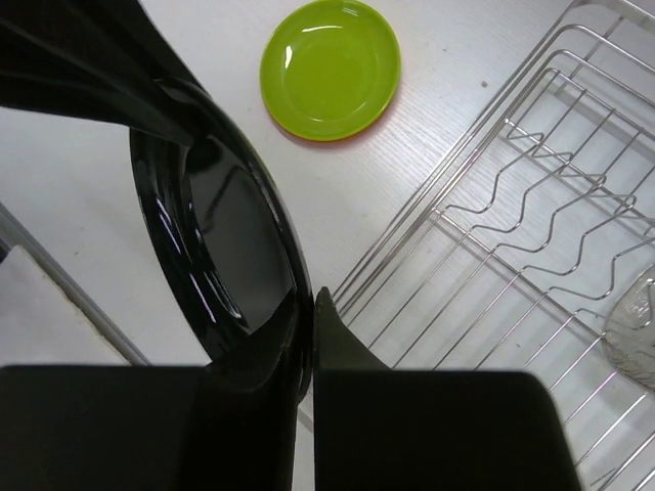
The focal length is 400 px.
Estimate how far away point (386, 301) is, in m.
0.424
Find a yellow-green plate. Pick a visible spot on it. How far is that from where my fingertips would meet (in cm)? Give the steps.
Where the fingertips would meet: at (310, 296), depth ≈ 14.9 cm
Yellow-green plate: at (330, 67), depth ≈ 43.1 cm
Forward = object depth - fingertip depth = 43.1 - 14.9 = 28.2 cm
Right of the fingertips ≈ 0.9 cm
Down from the fingertips ≈ -21.6 cm
Distance = √(forward² + right² + down²) = √(28.2² + 0.9² + (-21.6)²) = 35.5 cm
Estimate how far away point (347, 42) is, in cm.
42.7
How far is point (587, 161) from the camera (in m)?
0.386
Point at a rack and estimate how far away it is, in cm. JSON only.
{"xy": [512, 205], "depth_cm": 40.0}
